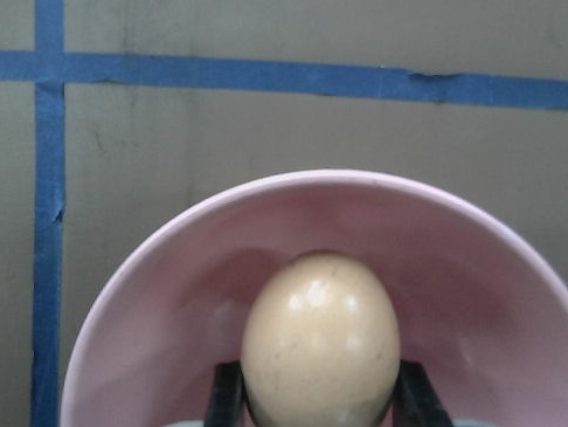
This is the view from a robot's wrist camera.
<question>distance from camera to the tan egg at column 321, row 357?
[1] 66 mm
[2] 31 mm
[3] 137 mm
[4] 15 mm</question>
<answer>3</answer>
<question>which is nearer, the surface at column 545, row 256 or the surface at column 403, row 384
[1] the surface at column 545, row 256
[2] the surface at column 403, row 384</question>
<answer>2</answer>
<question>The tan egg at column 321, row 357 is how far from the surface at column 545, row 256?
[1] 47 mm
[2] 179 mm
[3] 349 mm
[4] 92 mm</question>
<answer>4</answer>
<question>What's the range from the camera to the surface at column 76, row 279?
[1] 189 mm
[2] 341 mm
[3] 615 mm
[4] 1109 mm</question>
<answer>1</answer>
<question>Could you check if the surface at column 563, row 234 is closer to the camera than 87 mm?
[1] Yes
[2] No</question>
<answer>2</answer>
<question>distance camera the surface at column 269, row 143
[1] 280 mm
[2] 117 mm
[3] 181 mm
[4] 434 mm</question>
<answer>3</answer>
